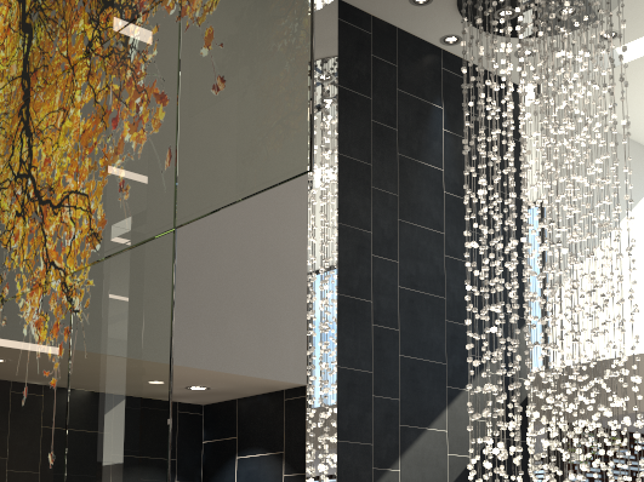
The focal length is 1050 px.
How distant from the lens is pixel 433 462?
8.20m

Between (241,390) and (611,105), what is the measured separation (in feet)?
11.4

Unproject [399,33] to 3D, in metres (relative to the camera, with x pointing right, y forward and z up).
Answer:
(0.64, 9.07, 1.70)

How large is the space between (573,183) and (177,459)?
369cm

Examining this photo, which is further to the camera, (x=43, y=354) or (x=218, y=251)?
(x=218, y=251)

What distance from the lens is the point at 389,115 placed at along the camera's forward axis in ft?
28.7

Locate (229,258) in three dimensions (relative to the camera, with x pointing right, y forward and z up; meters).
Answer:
(-0.64, 7.30, -0.13)

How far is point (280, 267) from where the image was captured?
760 centimetres

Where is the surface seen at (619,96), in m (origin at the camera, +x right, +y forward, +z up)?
(2.83, 10.29, 1.35)

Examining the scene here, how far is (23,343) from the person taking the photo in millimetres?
2748

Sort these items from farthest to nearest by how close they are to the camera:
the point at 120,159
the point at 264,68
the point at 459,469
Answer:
the point at 459,469, the point at 120,159, the point at 264,68

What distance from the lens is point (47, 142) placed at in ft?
9.34

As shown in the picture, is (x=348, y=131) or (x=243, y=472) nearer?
(x=243, y=472)

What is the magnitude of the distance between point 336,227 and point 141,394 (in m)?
5.85

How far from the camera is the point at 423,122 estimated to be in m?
9.03

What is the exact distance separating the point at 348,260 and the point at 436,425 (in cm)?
153

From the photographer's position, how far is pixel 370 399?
7.90 meters

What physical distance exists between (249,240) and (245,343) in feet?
2.44

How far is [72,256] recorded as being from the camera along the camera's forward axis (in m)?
2.62

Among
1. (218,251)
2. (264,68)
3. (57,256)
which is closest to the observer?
(264,68)

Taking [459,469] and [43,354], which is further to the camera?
[459,469]

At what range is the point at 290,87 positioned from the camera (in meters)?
2.06

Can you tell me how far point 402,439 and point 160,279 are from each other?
236 inches
